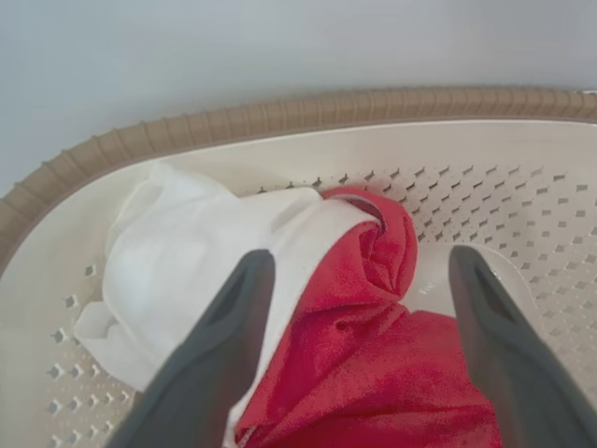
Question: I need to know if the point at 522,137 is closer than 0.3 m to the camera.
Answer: yes

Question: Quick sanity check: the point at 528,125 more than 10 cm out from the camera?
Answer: yes

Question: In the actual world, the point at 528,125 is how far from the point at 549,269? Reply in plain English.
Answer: Measured point to point, the point at 528,125 and the point at 549,269 are 9.4 cm apart.

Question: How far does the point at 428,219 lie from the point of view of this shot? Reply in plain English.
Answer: The estimated depth of the point at 428,219 from the camera is 24.0 cm.

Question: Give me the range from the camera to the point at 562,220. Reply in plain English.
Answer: Looking through the camera, the point at 562,220 is about 21.2 cm away.

